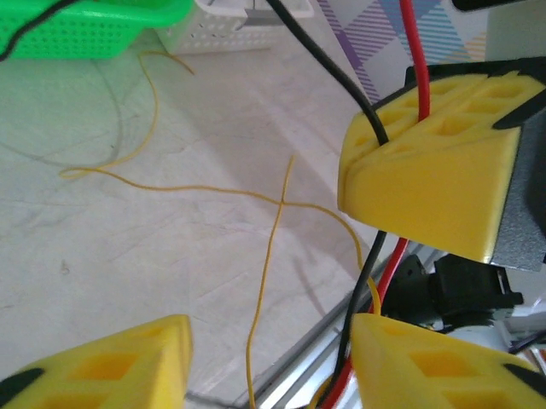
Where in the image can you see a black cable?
(320, 55)

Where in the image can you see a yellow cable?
(214,189)

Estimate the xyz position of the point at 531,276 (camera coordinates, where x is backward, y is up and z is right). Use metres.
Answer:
(-0.343, -0.073, 0.273)

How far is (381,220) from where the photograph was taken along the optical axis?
8.6 cm

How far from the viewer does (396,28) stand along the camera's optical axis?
0.657 meters

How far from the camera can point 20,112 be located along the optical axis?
10.46 inches

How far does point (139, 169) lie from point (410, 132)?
27.3 centimetres

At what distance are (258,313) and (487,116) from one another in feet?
0.955

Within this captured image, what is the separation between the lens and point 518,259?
0.298 ft

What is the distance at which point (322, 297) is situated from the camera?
0.397 meters

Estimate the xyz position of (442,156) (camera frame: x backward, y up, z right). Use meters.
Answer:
(-0.078, 0.012, 0.041)

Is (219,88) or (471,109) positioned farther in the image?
(219,88)

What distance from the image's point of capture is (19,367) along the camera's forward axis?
8.44 inches

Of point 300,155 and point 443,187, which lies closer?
point 443,187

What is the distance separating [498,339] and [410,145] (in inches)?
28.78

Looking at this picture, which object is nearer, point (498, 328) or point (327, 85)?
point (327, 85)

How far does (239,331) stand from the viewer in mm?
317

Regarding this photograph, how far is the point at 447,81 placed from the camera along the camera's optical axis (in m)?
0.115

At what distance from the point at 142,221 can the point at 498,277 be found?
378mm
